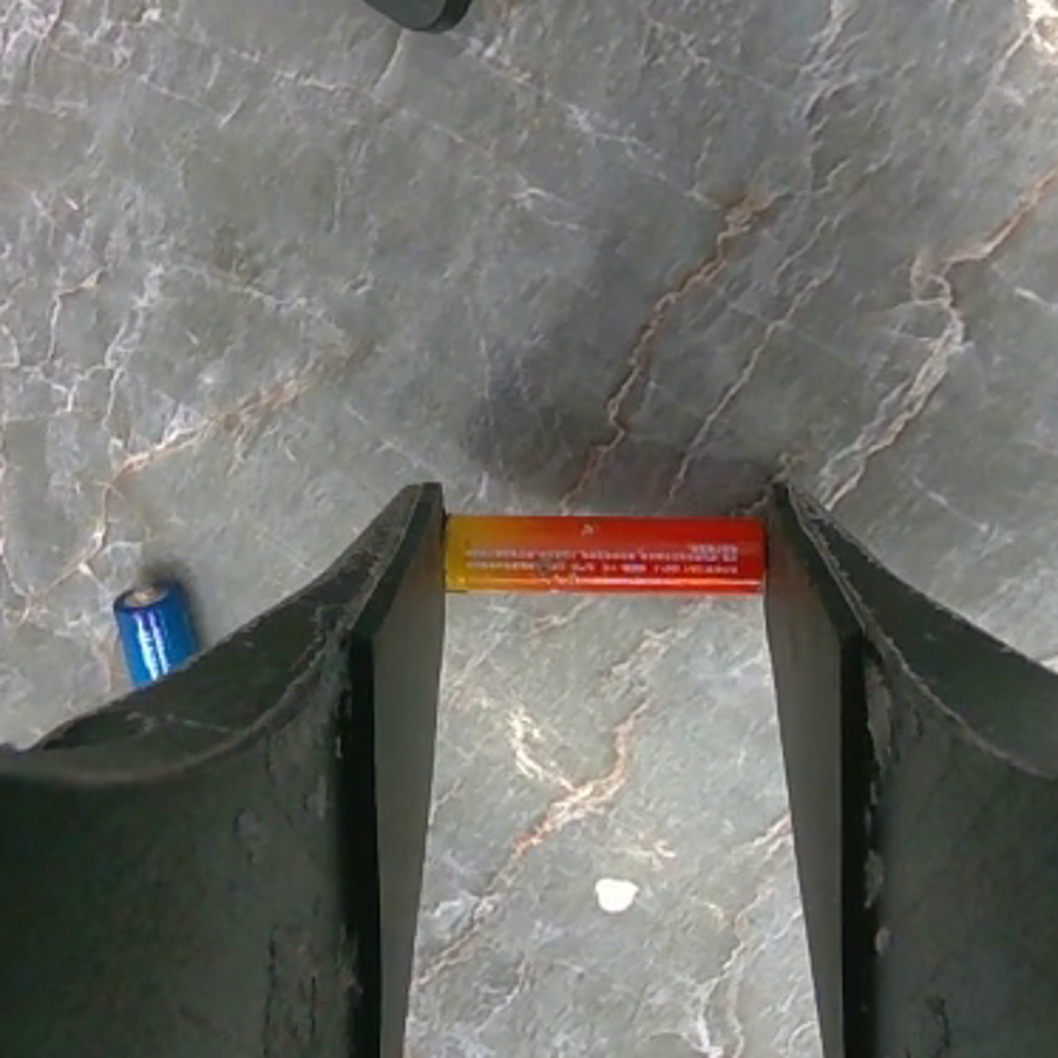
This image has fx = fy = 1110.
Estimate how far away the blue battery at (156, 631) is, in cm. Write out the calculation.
Actual size ≈ 1.1 cm
Opposite edges: (120, 640), (192, 624)
Apparent size = √((192 - 120)² + (640 - 624)²) = 74 px
Distance = focal length · actual size / apparent size = 1110 · 1.1 / 74 = 16.5 cm
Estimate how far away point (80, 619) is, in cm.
18.4
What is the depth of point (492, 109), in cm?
14.5
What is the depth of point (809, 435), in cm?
14.9
